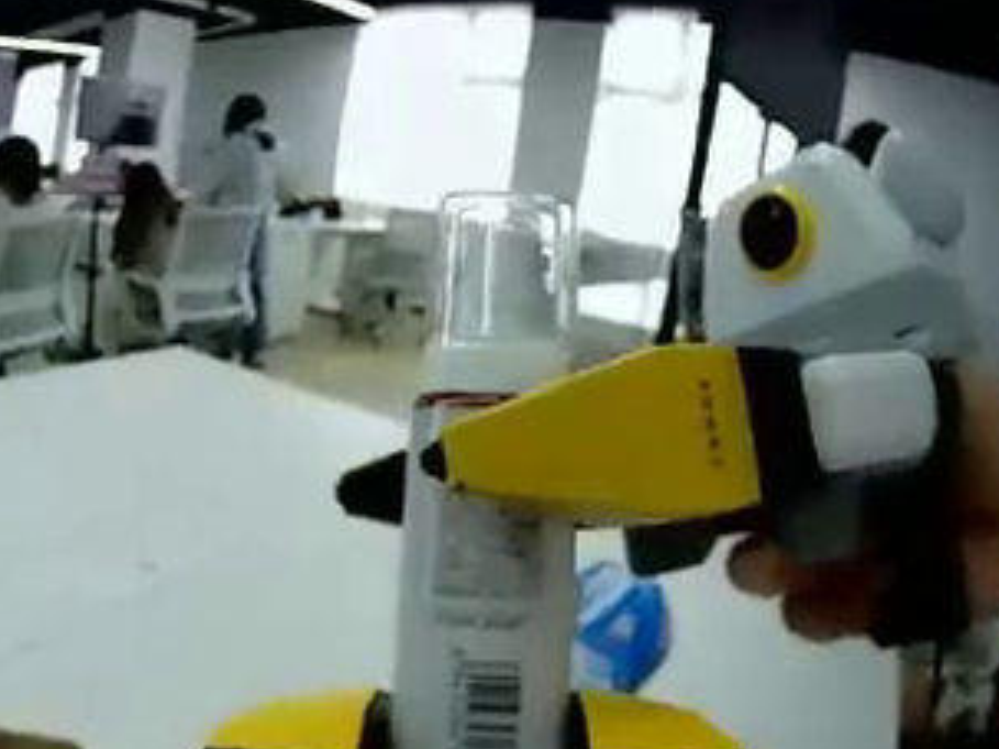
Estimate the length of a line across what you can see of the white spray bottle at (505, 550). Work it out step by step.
True size ≈ 2.6 cm
Edge pixels: (403, 545), (574, 554)
Size in pixels = sqrt((574 - 403)^2 + (554 - 545)^2) = 171 px
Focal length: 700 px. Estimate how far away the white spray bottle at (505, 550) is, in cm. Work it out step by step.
Distance = focal length * true size / size in pixels = 700 * 2.6 / 171 = 10.6 cm
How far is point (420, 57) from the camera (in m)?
4.960
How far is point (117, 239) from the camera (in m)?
2.857
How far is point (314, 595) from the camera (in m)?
0.549
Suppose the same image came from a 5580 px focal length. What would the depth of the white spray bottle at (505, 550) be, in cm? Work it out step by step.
Distance = focal length * true size / size in pixels = 5580 * 2.6 / 171 = 84.8 cm
